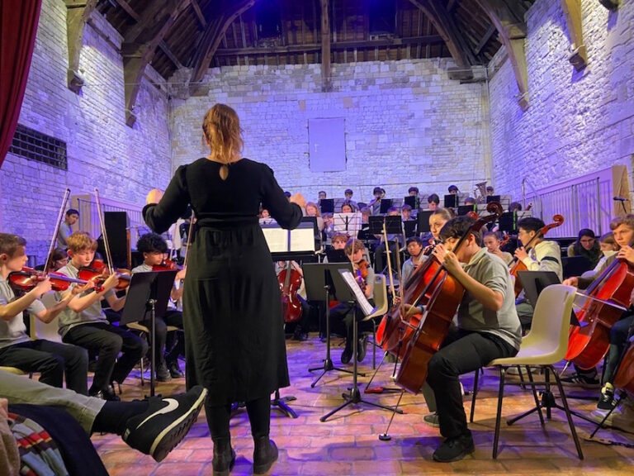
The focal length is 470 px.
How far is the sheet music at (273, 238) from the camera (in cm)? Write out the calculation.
Edges: (275, 227), (275, 252)
Real size ≈ 22.3 cm
Size in pixels = 252 - 227 = 25 px
Distance = focal length × real size / size in pixels = 470 × 22.3 / 25 = 419.2 cm
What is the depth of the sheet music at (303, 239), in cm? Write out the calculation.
Edges: (289, 239), (314, 239)
Real size ≈ 21.7 cm
Size in pixels = 314 - 289 = 25 px
Distance = focal length × real size / size in pixels = 470 × 21.7 / 25 = 408.0 cm
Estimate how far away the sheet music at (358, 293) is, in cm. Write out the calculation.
Edges: (342, 269), (372, 316)
Real size ≈ 40.6 cm
Size in pixels = √((372 - 342)² + (316 - 269)²) = 56 px
Distance = focal length × real size / size in pixels = 470 × 40.6 / 56 = 340.8 cm
